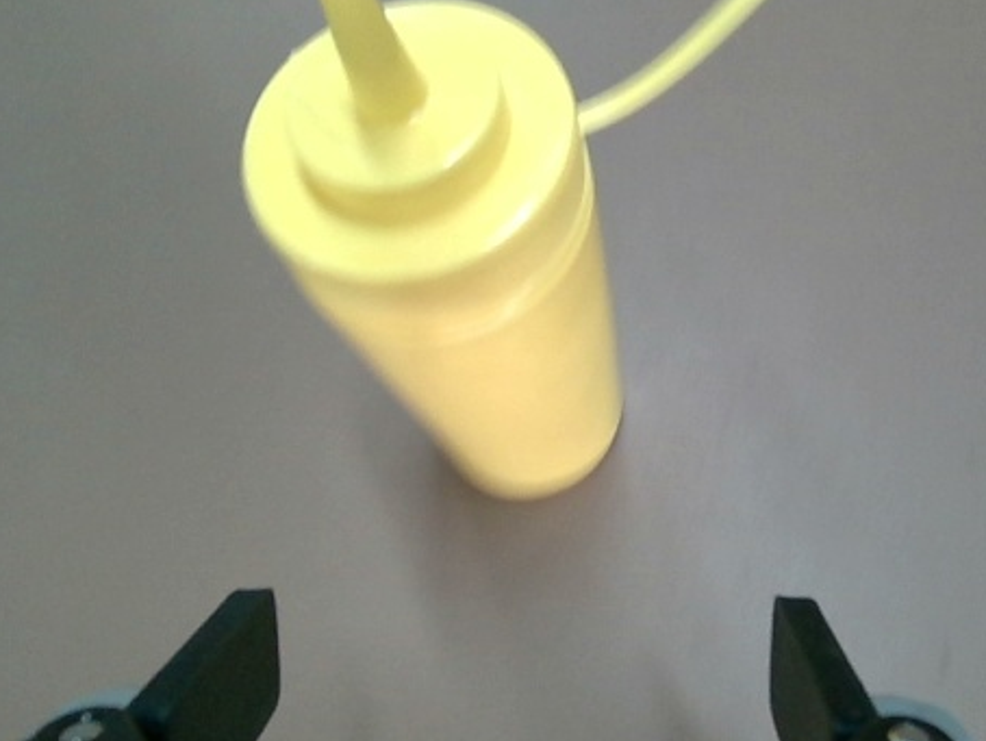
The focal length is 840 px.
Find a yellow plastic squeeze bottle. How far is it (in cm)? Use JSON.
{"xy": [420, 192], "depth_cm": 13.4}
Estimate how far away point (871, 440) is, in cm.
28.3
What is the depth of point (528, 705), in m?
0.258
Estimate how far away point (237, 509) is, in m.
0.291
